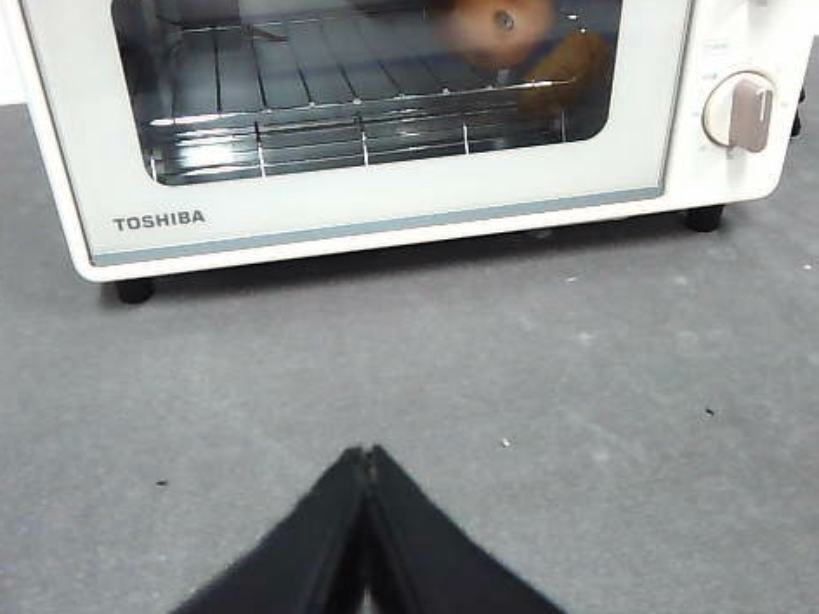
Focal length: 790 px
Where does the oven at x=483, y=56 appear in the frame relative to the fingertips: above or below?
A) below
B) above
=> B)
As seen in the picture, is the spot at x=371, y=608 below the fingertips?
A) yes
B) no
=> A)
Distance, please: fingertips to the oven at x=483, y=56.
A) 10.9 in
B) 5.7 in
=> A)
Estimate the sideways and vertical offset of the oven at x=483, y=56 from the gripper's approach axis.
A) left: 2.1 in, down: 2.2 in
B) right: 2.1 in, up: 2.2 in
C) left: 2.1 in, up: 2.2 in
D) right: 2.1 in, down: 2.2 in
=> B)
